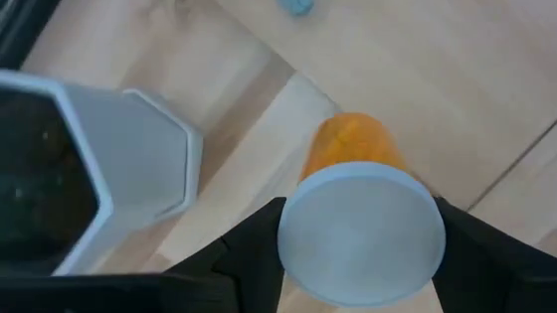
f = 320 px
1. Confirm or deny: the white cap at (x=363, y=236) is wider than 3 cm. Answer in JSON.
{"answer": true}
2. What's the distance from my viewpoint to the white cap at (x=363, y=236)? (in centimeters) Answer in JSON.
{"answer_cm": 8.4}
